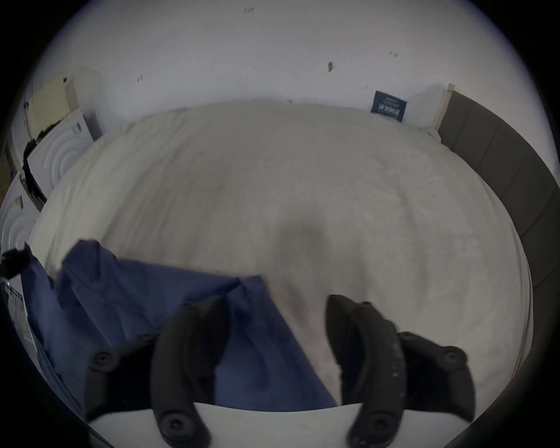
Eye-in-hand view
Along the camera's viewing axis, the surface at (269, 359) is 0.094 metres out.
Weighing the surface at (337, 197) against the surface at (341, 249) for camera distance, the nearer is the surface at (341, 249).
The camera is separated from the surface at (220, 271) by 0.141 metres.
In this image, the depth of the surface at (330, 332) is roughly 0.096 metres.
